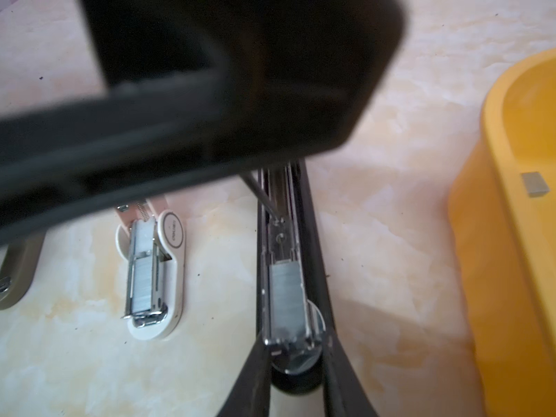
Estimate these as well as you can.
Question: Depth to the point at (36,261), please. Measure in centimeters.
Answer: Approximately 17.2 cm.

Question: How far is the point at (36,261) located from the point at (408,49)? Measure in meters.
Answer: Approximately 0.334 m.

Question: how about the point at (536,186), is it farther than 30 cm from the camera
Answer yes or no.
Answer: No.

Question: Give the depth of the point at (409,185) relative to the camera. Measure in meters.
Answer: Approximately 0.146 m.

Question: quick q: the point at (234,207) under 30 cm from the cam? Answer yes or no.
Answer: Yes.

